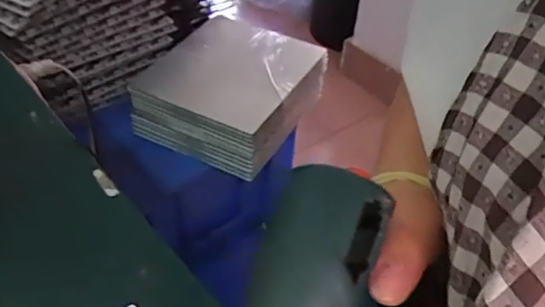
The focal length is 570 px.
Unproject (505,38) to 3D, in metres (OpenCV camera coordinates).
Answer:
(0.092, -0.045, 0.225)

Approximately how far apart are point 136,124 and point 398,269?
0.716 m

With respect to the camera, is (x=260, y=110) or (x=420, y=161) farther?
(x=260, y=110)

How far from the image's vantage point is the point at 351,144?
1.793 metres

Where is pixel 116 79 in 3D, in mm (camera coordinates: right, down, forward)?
(-255, -121, 923)

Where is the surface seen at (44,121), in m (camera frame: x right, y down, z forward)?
(-0.161, -0.023, 0.398)

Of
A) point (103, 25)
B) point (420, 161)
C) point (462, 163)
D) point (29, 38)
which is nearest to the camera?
point (462, 163)

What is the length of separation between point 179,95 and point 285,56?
0.185m

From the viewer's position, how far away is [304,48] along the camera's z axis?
0.924 m

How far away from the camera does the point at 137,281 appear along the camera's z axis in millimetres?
308

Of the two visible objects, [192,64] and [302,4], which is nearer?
[192,64]

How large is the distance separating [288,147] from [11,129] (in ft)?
1.805

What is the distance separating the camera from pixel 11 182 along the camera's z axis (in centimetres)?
34.8

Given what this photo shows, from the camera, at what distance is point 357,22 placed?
5.970 feet

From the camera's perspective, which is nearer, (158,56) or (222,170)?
(222,170)

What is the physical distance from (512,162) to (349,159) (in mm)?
1605

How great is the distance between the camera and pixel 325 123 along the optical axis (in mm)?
1735

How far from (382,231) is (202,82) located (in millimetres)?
671

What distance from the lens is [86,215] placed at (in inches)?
13.38

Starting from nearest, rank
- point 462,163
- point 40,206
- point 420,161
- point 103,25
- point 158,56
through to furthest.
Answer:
point 462,163
point 40,206
point 420,161
point 103,25
point 158,56

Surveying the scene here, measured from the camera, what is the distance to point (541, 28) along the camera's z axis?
0.693 feet

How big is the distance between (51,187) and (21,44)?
0.485m

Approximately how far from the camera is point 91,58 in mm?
873
